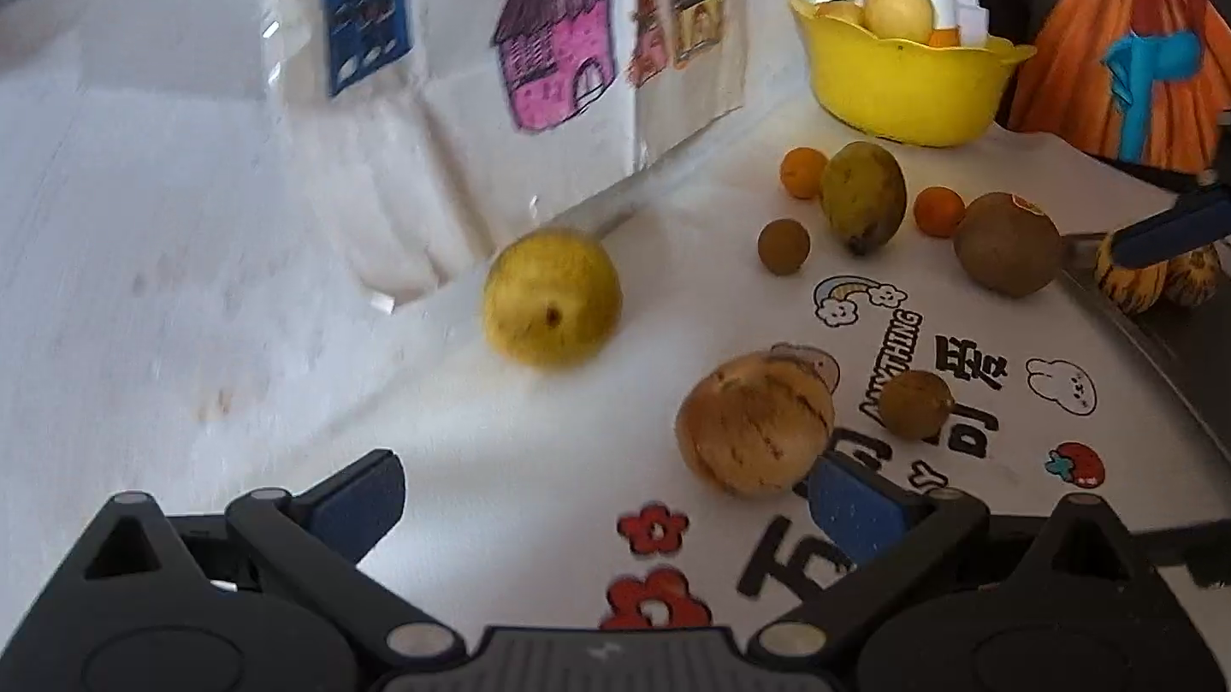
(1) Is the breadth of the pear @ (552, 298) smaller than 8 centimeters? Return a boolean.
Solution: True
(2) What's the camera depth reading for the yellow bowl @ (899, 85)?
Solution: Approximately 42.8 centimeters.
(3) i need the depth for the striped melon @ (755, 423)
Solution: Approximately 17.6 centimeters.
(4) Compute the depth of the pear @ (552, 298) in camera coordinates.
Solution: Approximately 22.1 centimeters.
